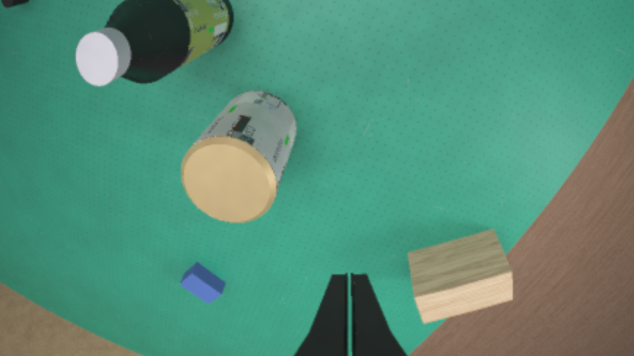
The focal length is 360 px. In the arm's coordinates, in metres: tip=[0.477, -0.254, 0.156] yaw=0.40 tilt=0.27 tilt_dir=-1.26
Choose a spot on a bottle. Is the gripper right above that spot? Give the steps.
Bottle: at (155, 35)
Spot straight below the gripper: (352, 88)
Offset right in the picture ≈ -0.112 m
Offset up in the picture ≈ 0.078 m
Picture right, in the arm's axes = (cos(yaw), sin(yaw)) = (cos(0.40), sin(0.40)) = (0.921, 0.389)
Picture up, in the arm's axes = (-sin(yaw), cos(yaw)) = (-0.389, 0.921)
Move = offset right · picture right + offset up · picture up = -0.112 · (0.921, 0.389) + 0.078 · (-0.389, 0.921) = (-0.133, 0.028) m
Target = tip + move = (0.477, -0.254) + (-0.133, 0.028) = (0.344, -0.226) m
Distance to move = √((-0.133)² + 0.028²) = 0.136 m
Lined up (within 0.02 m)? 0.136 ≥ 0.02, so no
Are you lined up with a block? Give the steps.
Block: at (460, 276)
Spot straight below the gripper: (352, 88)
Offset right in the picture ≈ 0.116 m
Offset up in the picture ≈ -0.181 m
Picture right, in the arm's axes = (cos(yaw), sin(yaw)) = (cos(0.40), sin(0.40)) = (0.921, 0.389)
Picture up, in the arm's axes = (-sin(yaw), cos(yaw)) = (-0.389, 0.921)
Move = offset right · picture right + offset up · picture up = 0.116 · (0.921, 0.389) + (-0.181) · (-0.389, 0.921) = (0.177, -0.122) m
Target = tip + move = (0.477, -0.254) + (0.177, -0.122) = (0.654, -0.376) m
Distance to move = √(0.177² + (-0.122)²) = 0.215 m
Lined up (within 0.02 m)? 0.215 ≥ 0.02, so no
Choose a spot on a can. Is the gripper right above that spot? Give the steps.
Can: at (240, 158)
Spot straight below the gripper: (352, 88)
Offset right in the picture ≈ -0.075 m
Offset up in the picture ≈ -0.014 m
Picture right, in the arm's axes = (cos(yaw), sin(yaw)) = (cos(0.40), sin(0.40)) = (0.921, 0.389)
Picture up, in the arm's axes = (-sin(yaw), cos(yaw)) = (-0.389, 0.921)
Move = offset right · picture right + offset up · picture up = -0.075 · (0.921, 0.389) + (-0.014) · (-0.389, 0.921) = (-0.064, -0.042) m
Target = tip + move = (0.477, -0.254) + (-0.064, -0.042) = (0.413, -0.296) m
Distance to move = √((-0.064)² + (-0.042)²) = 0.077 m
Lined up (within 0.02 m)? 0.077 ≥ 0.02, so no
